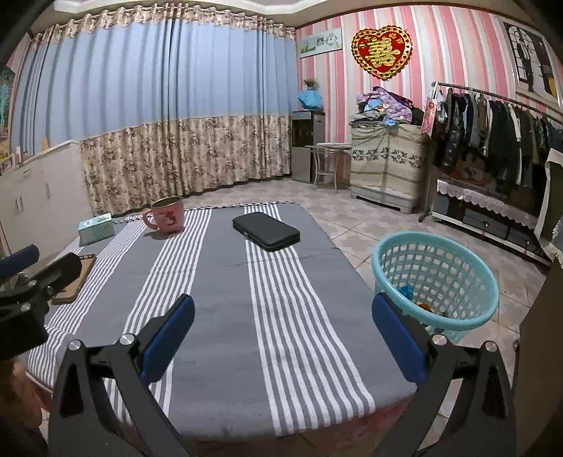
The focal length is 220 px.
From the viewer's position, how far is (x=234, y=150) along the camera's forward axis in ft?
8.68

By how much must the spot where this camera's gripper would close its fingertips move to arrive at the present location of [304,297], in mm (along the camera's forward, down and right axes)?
(144, 50, 28)

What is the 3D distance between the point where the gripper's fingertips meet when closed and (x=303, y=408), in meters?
0.11

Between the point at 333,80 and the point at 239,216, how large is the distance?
2891mm

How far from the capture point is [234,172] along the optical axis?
2764 mm

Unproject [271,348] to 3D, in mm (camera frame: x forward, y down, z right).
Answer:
(199, 121, -11)

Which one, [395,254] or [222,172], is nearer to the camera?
[395,254]

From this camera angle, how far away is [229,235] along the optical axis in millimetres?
445

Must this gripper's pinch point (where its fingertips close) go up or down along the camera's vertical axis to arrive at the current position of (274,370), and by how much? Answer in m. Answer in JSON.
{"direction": "down", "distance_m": 0.096}

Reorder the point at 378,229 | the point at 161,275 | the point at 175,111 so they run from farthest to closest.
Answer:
1. the point at 175,111
2. the point at 378,229
3. the point at 161,275

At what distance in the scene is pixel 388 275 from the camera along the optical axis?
40.4 cm

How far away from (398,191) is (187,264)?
2.05 meters

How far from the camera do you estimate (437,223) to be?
166.7cm

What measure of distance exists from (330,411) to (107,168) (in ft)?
8.37

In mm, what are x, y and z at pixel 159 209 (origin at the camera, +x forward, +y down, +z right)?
(419, -47, -268)

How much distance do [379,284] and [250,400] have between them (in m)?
0.22

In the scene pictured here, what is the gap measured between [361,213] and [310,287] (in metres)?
1.75

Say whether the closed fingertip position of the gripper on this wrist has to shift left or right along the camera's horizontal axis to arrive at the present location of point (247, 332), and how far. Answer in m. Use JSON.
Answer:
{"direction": "left", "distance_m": 0.040}

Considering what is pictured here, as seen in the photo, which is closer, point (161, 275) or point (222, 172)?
point (161, 275)

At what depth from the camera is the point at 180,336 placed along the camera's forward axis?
0.09 metres

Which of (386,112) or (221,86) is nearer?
(386,112)

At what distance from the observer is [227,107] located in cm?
233.9

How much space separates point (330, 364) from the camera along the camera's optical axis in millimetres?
176

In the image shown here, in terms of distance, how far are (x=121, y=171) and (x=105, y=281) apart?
2.18m

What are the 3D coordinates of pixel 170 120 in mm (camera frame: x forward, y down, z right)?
(1945, -1227, -1237)

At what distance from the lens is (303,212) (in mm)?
558

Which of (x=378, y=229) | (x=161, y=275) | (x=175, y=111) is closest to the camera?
(x=161, y=275)
